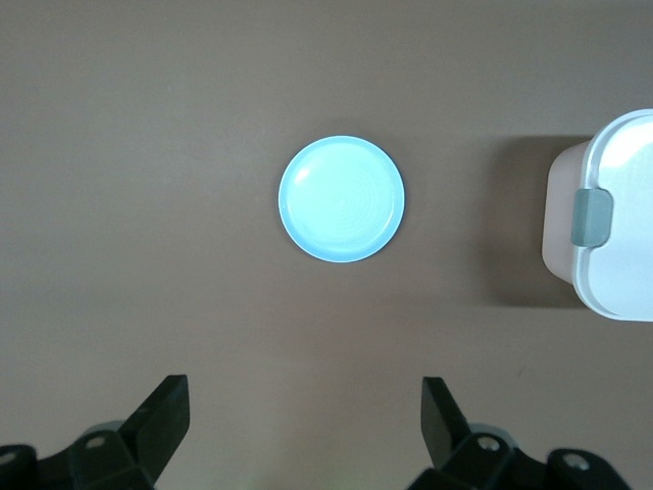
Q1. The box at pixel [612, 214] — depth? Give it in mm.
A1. The box at pixel [612, 214] sits about 438 mm away.

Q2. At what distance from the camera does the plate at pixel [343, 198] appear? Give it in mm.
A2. 597 mm, roughly.

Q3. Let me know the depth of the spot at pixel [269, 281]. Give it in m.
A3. Roughly 0.625 m.

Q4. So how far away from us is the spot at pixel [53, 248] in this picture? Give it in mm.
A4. 632 mm from the camera.

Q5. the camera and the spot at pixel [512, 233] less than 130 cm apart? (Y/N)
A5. Y.

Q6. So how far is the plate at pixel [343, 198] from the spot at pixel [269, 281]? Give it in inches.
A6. About 6.8 in, straight-line.

